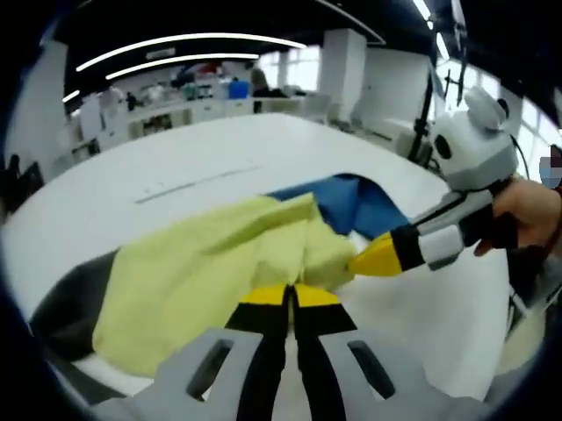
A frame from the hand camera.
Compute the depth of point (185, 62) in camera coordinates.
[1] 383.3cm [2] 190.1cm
1
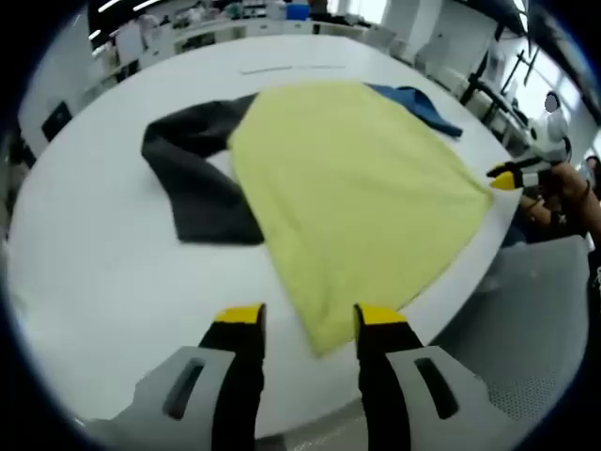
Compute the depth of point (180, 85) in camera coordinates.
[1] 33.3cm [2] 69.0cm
1
